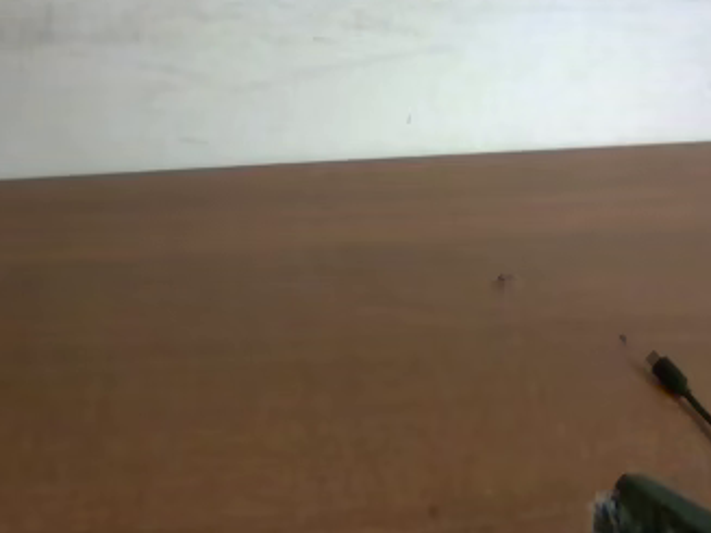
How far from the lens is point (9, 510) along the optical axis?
0.959ft

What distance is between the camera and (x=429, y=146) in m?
0.64

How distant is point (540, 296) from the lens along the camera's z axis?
44.4cm

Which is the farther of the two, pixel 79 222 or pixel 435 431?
pixel 79 222

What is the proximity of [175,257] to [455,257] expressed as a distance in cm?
19.1

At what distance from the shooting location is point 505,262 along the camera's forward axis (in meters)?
0.48

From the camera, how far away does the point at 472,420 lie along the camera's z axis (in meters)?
0.35

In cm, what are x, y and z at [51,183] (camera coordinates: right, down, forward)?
(-26.3, -7.1, 58.3)

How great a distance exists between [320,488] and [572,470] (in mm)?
112

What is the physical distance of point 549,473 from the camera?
12.74 inches

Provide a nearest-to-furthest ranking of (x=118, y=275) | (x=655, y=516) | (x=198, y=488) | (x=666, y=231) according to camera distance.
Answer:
(x=655, y=516) < (x=198, y=488) < (x=118, y=275) < (x=666, y=231)

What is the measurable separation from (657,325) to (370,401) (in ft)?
0.58

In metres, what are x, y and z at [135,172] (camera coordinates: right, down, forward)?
(-0.193, -0.082, 0.602)

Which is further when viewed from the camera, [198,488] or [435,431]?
[435,431]

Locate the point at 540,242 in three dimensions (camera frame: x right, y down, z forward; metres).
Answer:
(0.126, -0.017, 0.504)

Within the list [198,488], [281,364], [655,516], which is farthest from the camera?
[281,364]

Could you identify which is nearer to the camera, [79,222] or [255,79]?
[79,222]

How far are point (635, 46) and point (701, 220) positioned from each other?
17.5 centimetres

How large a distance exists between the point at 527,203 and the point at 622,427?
0.789 feet

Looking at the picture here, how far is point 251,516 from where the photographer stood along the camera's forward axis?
0.973 feet

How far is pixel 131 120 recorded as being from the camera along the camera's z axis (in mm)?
587

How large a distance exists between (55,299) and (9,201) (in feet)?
0.56

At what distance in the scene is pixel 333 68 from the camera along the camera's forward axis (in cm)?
58.9
